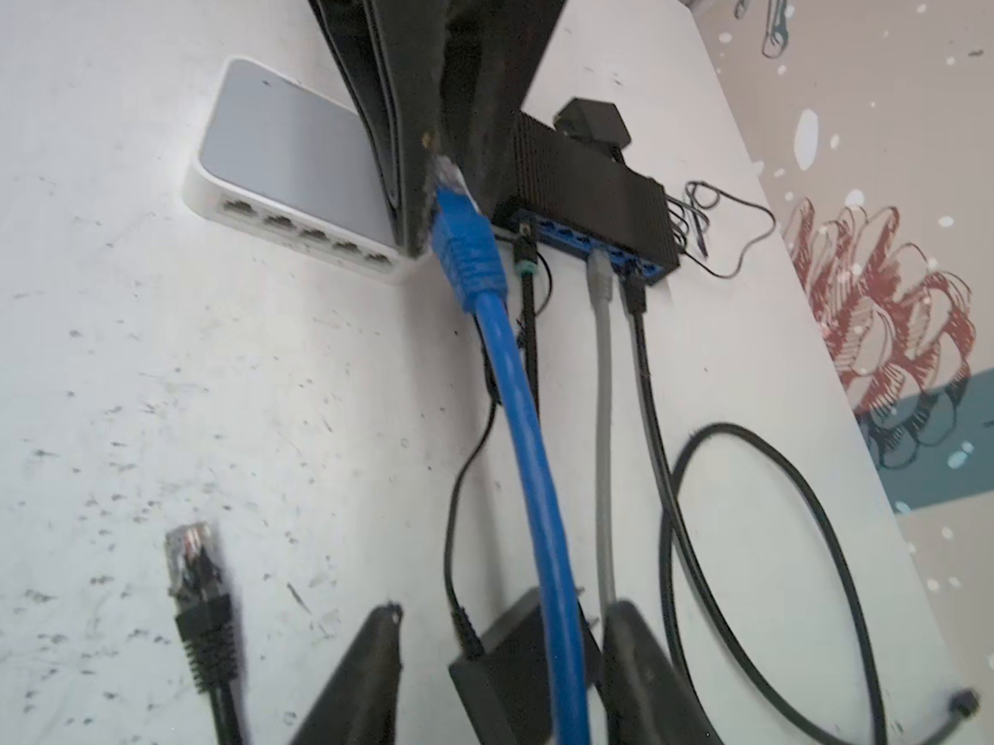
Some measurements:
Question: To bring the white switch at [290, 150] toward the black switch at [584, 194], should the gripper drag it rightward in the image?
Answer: Yes.

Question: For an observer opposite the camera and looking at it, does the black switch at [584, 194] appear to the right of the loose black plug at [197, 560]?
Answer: No.

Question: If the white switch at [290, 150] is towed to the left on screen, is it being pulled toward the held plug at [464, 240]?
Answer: No.

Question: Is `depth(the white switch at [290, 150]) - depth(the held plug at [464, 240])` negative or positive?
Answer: Positive.

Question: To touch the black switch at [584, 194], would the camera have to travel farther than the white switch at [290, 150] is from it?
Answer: Yes.

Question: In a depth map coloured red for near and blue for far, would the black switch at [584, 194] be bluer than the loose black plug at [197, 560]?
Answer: Yes.

